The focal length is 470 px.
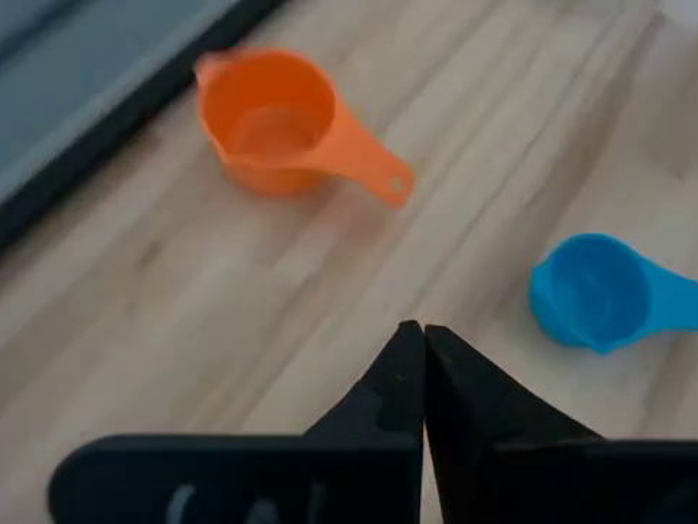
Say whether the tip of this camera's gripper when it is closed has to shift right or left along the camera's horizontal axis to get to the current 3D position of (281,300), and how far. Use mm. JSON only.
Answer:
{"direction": "left", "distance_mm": 62}

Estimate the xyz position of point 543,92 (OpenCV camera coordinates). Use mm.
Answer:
(159, -139, 373)

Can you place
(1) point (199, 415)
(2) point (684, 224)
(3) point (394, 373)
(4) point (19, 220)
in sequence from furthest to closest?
(2) point (684, 224)
(4) point (19, 220)
(1) point (199, 415)
(3) point (394, 373)

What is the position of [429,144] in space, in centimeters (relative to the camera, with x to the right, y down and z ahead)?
(6.1, -8.8, 35.2)

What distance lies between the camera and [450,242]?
0.327 metres

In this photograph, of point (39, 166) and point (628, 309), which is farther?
point (39, 166)

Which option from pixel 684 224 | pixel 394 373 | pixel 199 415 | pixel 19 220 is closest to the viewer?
pixel 394 373

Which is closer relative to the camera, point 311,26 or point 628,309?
point 628,309

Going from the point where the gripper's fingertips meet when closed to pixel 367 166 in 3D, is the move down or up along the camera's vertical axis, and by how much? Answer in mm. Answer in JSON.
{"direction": "up", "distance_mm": 78}

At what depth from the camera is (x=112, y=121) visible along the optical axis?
0.333 meters

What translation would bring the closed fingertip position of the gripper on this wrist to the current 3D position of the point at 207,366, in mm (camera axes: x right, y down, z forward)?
(-105, 43, 186)

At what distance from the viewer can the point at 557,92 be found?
374 millimetres

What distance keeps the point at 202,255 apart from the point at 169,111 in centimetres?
11.4

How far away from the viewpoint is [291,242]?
0.322m

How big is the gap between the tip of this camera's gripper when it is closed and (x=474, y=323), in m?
0.213

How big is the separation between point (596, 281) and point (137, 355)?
0.981ft

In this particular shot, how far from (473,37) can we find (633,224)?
201 millimetres

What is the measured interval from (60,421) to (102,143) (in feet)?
0.582

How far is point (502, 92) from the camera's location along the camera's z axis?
0.371m

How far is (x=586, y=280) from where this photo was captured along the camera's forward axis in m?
0.308

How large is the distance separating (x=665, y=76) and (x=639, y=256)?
0.681 feet

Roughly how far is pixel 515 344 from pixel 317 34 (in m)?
0.283

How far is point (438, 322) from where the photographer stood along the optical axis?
0.309m

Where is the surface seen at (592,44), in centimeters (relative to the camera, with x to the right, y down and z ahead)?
(21.2, -18.9, 39.3)

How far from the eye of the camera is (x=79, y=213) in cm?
32.2

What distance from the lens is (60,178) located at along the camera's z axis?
31.8cm

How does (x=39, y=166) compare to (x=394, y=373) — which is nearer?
(x=394, y=373)
